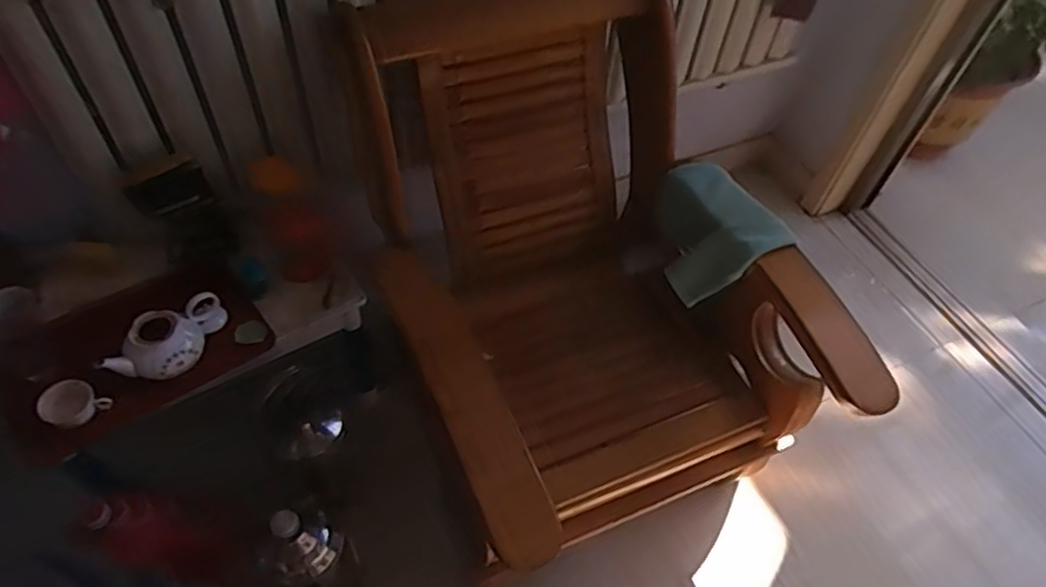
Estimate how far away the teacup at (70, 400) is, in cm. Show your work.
Endpoints: (36, 403), (113, 402)
Real span ≈ 12.7 cm
Span in pixels = sqrt((113 - 36)^2 + (403 - 402)^2) = 77 px
Focal length ≈ 690 px
Depth = focal length * real span / span in pixels = 690 * 12.7 / 77 = 113.8 cm
